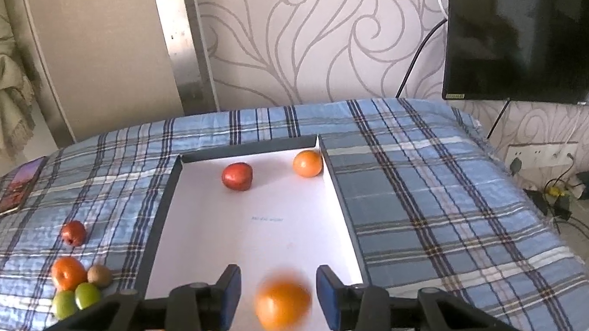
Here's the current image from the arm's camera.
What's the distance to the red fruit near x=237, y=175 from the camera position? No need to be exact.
Approx. 14 inches
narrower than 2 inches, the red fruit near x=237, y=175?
Yep
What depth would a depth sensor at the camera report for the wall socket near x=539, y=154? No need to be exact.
Approx. 28 inches
